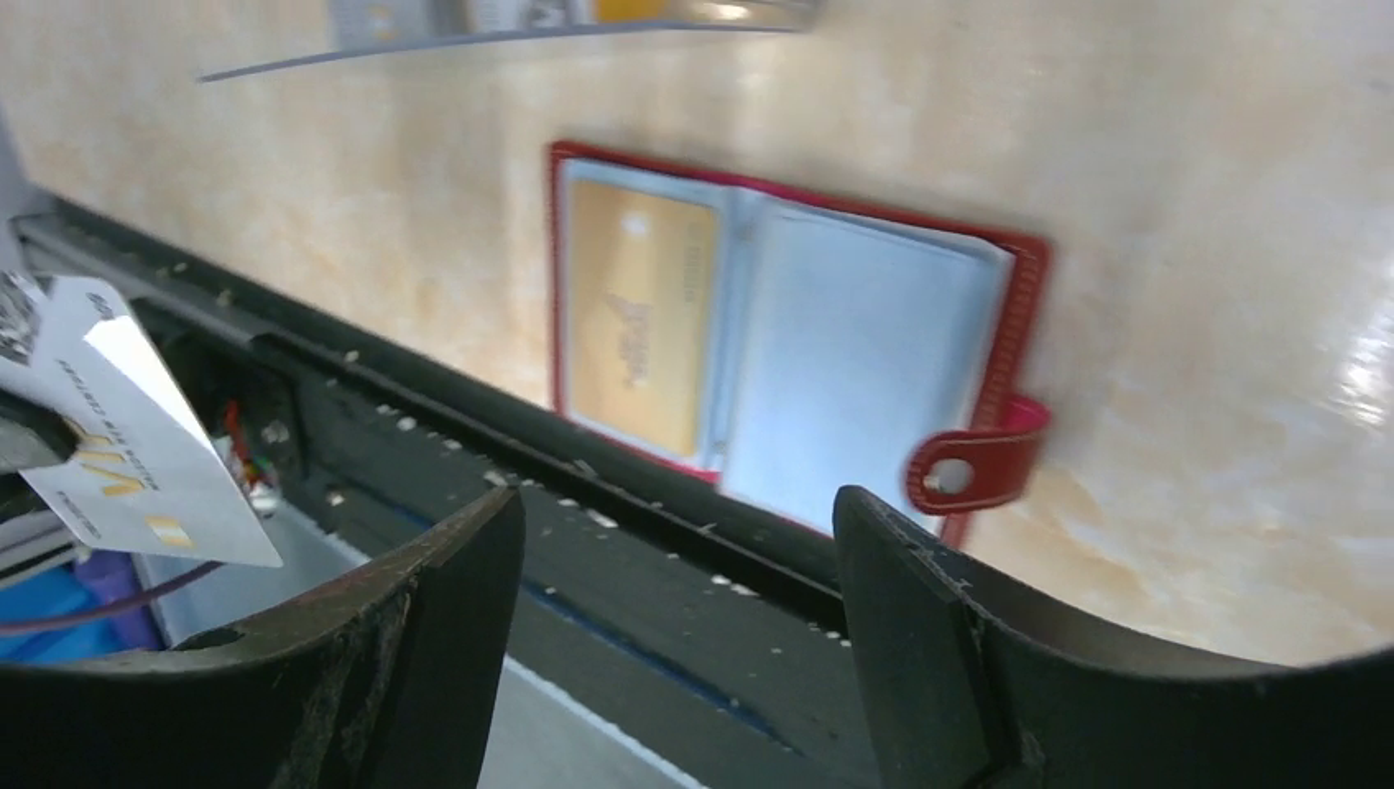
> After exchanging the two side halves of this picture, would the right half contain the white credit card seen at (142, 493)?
yes
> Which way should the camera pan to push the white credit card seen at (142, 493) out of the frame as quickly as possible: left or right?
right
